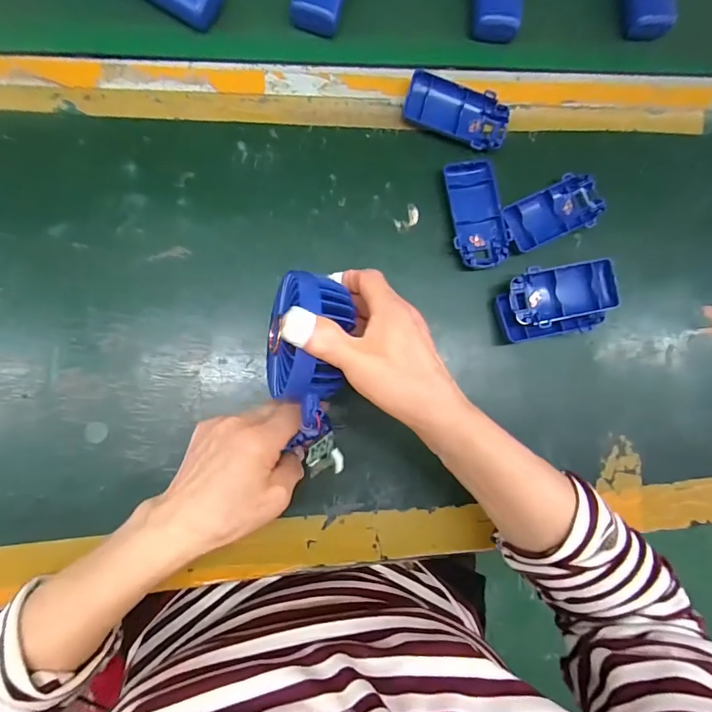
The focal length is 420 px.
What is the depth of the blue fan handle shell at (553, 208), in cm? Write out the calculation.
Opposite edges: (508, 238), (603, 200)
True span: about 9.2 cm
Apparent span = sqrt((603 - 508)^2 + (238 - 200)^2) = 102 px
Distance = focal length * true span / apparent span = 420 * 9.2 / 102 = 37.9 cm
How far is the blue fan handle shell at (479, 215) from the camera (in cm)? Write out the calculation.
Opposite edges: (468, 161), (485, 269)
True span: about 9.7 cm
Apparent span = sqrt((485 - 468)^2 + (269 - 161)^2) = 109 px
Distance = focal length * true span / apparent span = 420 * 9.7 / 109 = 37.4 cm
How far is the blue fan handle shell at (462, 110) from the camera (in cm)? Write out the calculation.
Opposite edges: (406, 95), (507, 128)
True span: about 9.6 cm
Apparent span = sqrt((507 - 406)^2 + (128 - 95)^2) = 106 px
Distance = focal length * true span / apparent span = 420 * 9.6 / 106 = 38.0 cm
